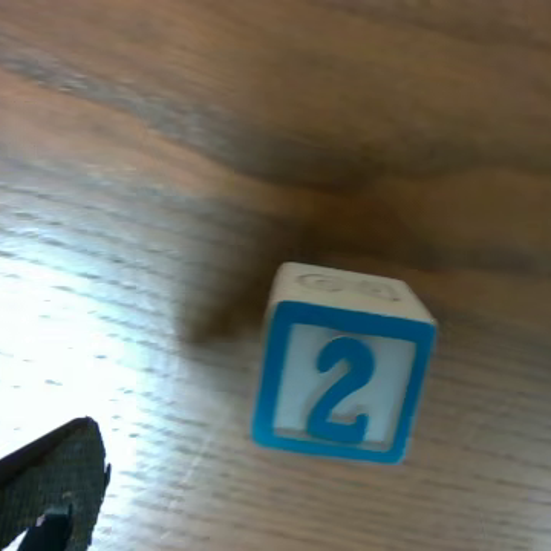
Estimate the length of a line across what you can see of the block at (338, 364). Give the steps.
Real size ≈ 2.9 cm
Endpoints: (265, 352), (422, 378)
Apparent size = √((422 − 265)² + (378 − 352)²) = 159 px
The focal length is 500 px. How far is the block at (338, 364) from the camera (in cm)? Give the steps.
Depth = focal length × real size / apparent size = 500 × 2.9 / 159 = 9.1 cm
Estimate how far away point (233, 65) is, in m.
0.104
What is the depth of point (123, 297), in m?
0.115
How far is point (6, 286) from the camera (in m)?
0.113
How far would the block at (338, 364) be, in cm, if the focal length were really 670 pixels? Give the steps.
Depth = focal length × real size / apparent size = 670 × 2.9 / 159 = 12.2 cm
